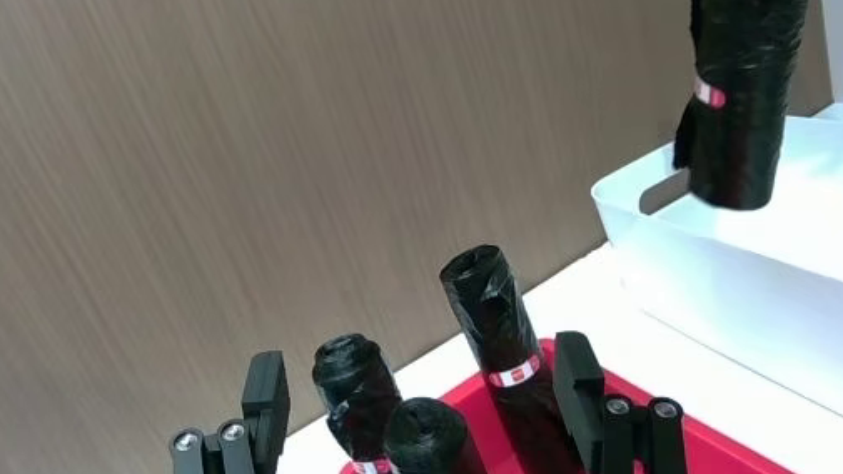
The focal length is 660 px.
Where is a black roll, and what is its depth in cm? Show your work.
Position in the image: (478, 277)
Endpoints: (486, 379), (541, 355)
Span in the image = √((541 − 486)² + (379 − 355)²) = 60 px
True span ≈ 3.8 cm
Depth = focal length × true span ÷ span in the image = 660 × 3.8 ÷ 60 = 41.8 cm
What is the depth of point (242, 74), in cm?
51.7
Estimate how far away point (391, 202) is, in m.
0.59
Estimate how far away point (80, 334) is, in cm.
48.9
